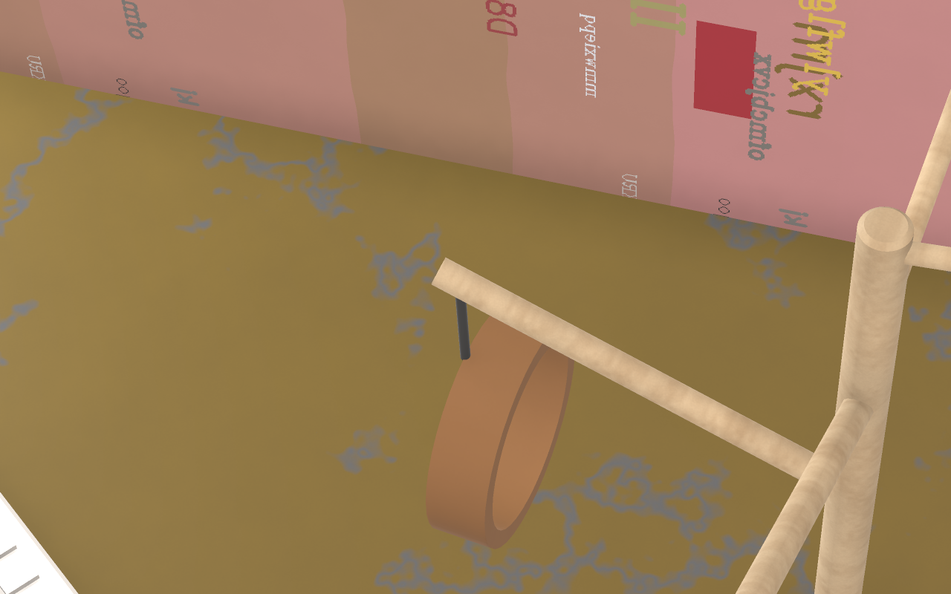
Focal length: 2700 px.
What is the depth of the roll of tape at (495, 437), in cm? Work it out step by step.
True size ≈ 8.1 cm
Opposite edges: (461, 537), (530, 337)
Apparent size = sqrt((530 - 461)^2 + (537 - 337)^2) = 212 px
Distance = focal length * true size / apparent size = 2700 * 8.1 / 212 = 103.2 cm
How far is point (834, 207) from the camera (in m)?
1.261
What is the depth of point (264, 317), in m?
1.267
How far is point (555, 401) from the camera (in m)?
1.070
